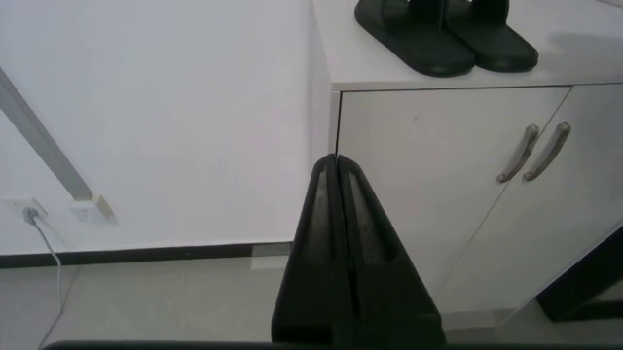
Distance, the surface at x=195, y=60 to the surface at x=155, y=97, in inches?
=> 4.9
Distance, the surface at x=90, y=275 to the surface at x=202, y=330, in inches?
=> 16.8
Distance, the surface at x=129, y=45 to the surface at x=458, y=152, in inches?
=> 23.7
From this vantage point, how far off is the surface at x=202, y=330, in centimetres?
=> 93.1
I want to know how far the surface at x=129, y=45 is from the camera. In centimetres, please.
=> 58.5
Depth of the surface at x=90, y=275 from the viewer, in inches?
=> 39.9
